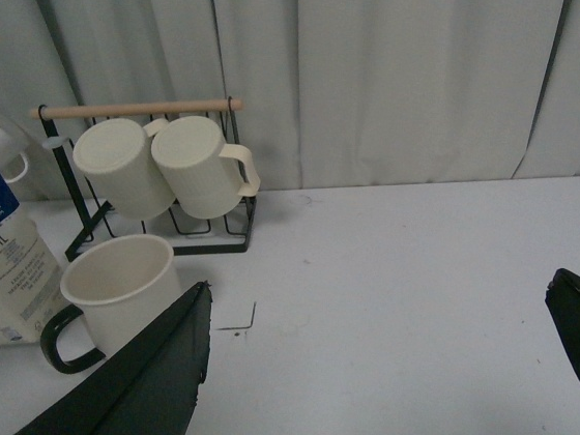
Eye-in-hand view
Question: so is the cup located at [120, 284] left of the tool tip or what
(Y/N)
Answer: Y

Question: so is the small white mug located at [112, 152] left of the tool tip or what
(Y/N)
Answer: Y

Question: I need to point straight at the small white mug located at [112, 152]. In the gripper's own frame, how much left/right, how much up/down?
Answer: 23.5 cm to the left / 10.9 cm down

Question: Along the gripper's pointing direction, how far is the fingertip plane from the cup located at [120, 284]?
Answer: 23.7 cm

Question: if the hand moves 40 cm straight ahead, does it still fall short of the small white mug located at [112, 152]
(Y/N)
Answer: N

